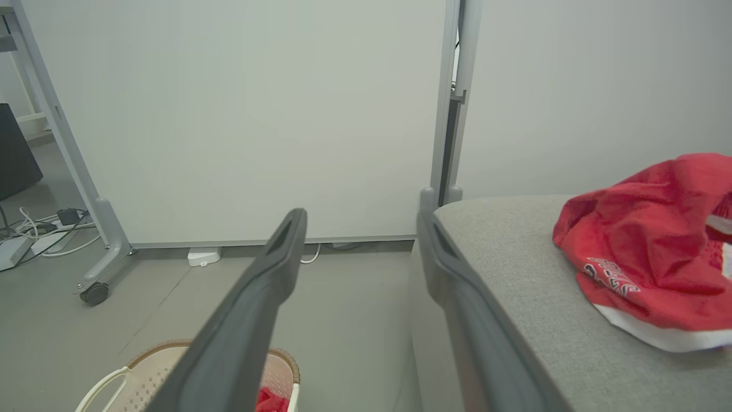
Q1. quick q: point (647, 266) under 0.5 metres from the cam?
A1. Yes

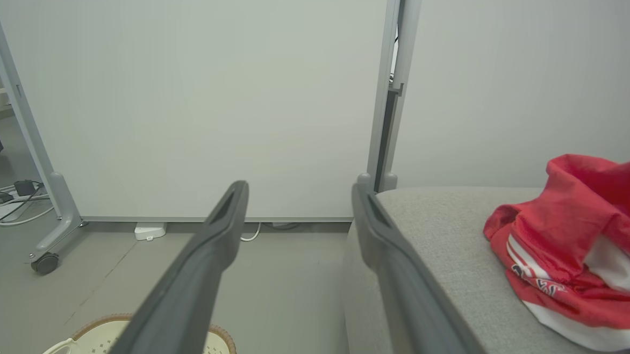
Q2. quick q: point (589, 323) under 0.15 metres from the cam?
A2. No

